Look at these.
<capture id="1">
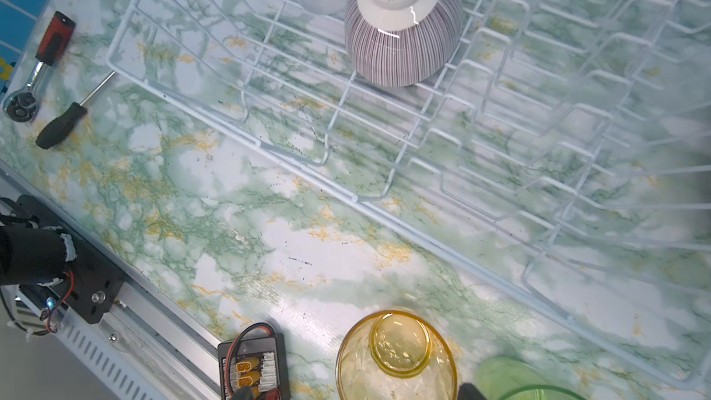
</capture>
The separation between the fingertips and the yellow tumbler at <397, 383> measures 0.216 m.
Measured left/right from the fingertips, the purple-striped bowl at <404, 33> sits 0.043 m right.
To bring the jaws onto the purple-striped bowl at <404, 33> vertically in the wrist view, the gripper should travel 0.116 m up.
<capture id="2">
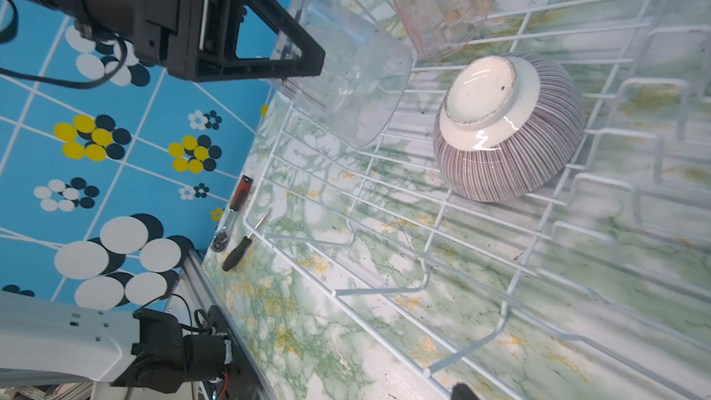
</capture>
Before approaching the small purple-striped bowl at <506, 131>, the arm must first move 0.104 m right and 0.055 m up.
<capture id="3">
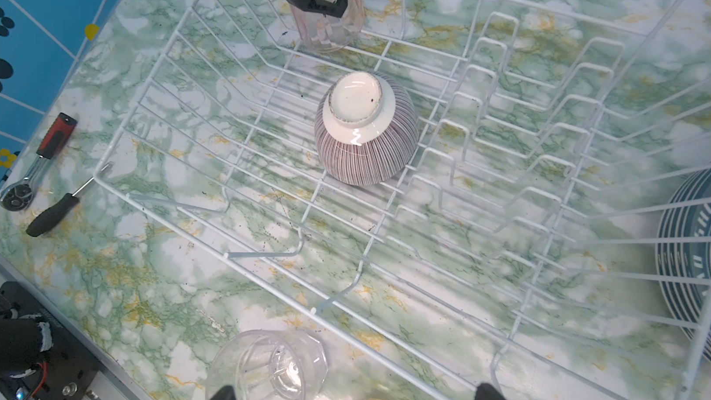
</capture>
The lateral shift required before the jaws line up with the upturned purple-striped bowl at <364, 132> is 0.013 m right.
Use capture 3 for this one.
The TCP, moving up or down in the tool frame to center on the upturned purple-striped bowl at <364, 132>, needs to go 0.044 m up.
